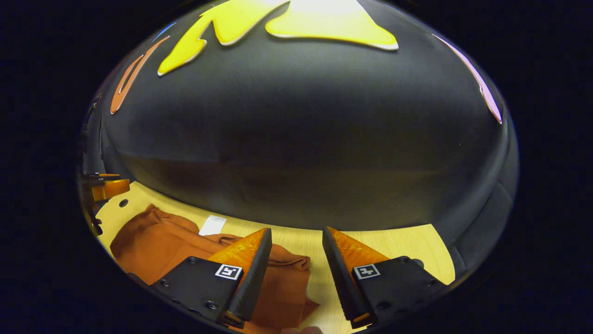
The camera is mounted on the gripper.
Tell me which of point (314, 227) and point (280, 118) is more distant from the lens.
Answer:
Point (314, 227).
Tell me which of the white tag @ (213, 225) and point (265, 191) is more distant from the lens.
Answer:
The white tag @ (213, 225).
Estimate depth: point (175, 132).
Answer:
16.4 cm.
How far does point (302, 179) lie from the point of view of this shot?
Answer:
19.9 cm.
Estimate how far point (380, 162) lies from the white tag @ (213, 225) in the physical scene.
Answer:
35.7 cm.
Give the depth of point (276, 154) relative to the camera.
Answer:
17.7 cm.
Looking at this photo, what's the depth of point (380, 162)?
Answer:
17.1 cm.
